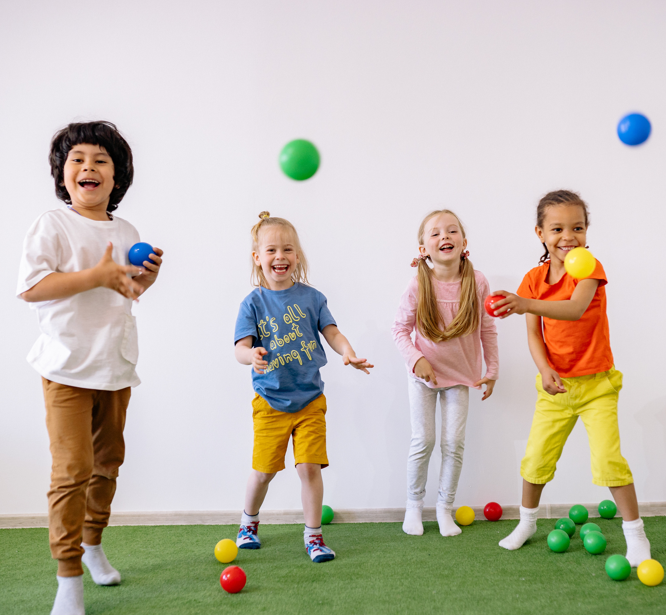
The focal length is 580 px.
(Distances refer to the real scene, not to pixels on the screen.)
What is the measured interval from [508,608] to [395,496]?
1030mm

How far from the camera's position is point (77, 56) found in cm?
264

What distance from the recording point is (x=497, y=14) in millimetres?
2637

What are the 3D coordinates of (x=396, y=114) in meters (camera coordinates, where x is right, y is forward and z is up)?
(0.29, 2.63, 0.88)

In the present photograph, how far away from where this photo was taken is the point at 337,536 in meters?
2.34

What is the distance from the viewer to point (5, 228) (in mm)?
2607

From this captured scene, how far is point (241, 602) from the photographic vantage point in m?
1.66

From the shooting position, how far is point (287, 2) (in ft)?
8.64

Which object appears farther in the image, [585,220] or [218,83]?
[218,83]

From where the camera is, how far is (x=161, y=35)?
8.68 feet

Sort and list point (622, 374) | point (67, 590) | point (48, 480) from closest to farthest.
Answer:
1. point (67, 590)
2. point (622, 374)
3. point (48, 480)

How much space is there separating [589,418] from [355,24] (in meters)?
1.96

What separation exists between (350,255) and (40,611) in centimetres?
172

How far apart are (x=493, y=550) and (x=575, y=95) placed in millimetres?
1978

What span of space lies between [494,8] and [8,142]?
7.54 ft

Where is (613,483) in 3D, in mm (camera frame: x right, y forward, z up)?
(900, 1856, -566)

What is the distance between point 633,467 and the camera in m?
2.55

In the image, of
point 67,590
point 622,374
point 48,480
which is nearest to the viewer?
point 67,590

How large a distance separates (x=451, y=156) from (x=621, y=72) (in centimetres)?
85

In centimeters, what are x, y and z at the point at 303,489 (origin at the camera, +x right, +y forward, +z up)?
(-11, 210, -66)

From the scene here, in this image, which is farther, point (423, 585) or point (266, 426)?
point (266, 426)

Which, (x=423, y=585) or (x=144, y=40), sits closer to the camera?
(x=423, y=585)

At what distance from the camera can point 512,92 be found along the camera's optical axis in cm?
262
